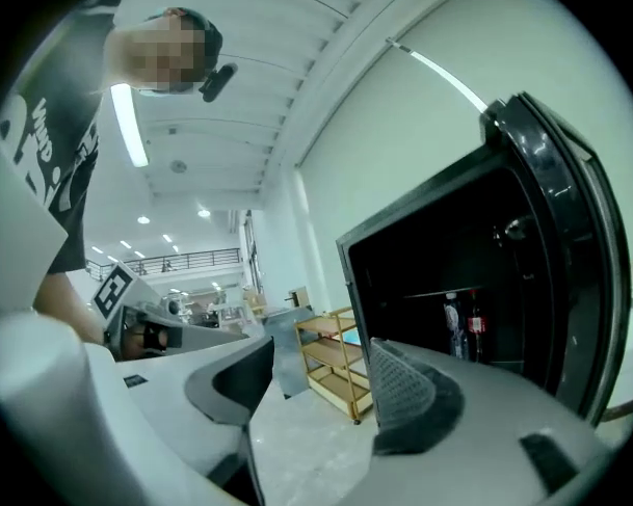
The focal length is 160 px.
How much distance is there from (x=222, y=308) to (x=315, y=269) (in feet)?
5.834

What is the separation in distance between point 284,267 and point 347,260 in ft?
6.412

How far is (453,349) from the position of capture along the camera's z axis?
1.082ft

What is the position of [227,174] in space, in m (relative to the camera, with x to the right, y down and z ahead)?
(-1.462, -1.291, 2.219)

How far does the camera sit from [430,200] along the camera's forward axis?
0.593 feet

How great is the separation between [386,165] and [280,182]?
1580 mm

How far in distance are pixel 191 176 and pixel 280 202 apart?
152.8 cm

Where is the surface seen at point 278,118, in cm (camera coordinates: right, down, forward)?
(-49.7, -168.8, 160.1)

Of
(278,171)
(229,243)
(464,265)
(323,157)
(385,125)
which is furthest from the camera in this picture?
(229,243)

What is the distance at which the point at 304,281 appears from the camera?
5.701 ft

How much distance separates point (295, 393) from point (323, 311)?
88.0 centimetres

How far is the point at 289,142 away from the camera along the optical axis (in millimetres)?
1760

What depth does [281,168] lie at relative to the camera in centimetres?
204.7

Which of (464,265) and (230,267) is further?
(230,267)

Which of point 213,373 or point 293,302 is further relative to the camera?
point 293,302

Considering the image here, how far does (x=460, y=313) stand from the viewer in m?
0.322

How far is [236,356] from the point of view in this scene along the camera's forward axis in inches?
2.74

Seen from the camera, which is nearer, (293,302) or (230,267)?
(293,302)

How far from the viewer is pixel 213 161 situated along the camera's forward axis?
74.49 inches

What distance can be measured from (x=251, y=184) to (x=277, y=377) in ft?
9.619

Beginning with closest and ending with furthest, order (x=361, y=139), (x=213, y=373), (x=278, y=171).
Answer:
(x=213, y=373) → (x=361, y=139) → (x=278, y=171)

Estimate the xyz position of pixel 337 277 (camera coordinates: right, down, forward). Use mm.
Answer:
(208, 251, 1542)

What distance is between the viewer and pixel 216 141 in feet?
5.293
